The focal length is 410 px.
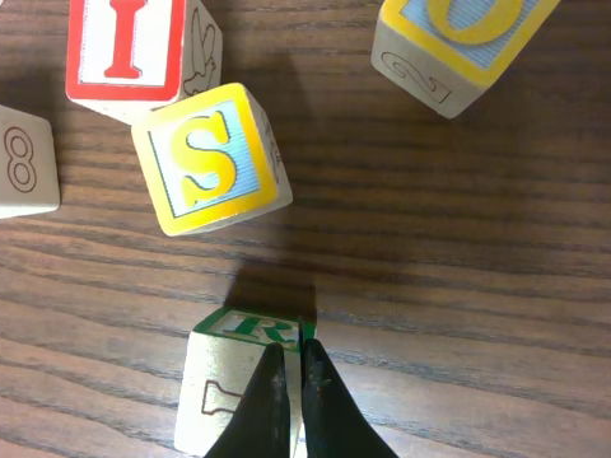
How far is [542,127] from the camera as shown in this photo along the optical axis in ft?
0.387

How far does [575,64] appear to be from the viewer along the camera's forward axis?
11.7cm

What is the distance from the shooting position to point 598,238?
118 mm

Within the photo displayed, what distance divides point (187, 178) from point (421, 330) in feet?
0.259

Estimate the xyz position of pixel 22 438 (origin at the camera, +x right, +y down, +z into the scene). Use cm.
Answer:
(-9.8, 7.2, 13.6)

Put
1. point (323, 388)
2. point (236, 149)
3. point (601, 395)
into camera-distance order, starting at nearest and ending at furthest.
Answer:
point (323, 388)
point (236, 149)
point (601, 395)

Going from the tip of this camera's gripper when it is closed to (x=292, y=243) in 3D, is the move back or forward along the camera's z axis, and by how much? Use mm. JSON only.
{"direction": "forward", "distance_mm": 31}

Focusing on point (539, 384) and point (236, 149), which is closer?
point (236, 149)

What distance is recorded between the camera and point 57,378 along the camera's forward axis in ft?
0.440

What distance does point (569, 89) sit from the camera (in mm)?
117

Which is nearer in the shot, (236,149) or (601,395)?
(236,149)

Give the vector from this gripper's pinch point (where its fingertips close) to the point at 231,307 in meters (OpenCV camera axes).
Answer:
(-0.018, -0.010, 0.033)

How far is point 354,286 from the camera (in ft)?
0.407

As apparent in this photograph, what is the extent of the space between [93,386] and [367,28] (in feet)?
0.467

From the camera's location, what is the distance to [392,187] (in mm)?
122

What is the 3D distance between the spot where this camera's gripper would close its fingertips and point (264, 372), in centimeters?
1.9

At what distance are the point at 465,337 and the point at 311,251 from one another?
5.1cm

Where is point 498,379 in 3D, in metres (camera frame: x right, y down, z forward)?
(0.055, 0.043, 0.121)

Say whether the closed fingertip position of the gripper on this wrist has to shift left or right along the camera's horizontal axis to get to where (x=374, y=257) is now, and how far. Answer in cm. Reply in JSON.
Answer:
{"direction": "right", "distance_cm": 2.6}

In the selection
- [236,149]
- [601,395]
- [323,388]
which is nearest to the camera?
[323,388]

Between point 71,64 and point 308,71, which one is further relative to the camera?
point 308,71

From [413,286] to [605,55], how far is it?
0.269 ft

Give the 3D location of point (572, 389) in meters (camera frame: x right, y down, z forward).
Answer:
(0.075, 0.045, 0.119)

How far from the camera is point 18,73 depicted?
5.19 inches

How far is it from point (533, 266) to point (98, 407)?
0.142 metres

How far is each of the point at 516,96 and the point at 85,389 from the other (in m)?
0.161

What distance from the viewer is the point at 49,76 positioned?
0.131m
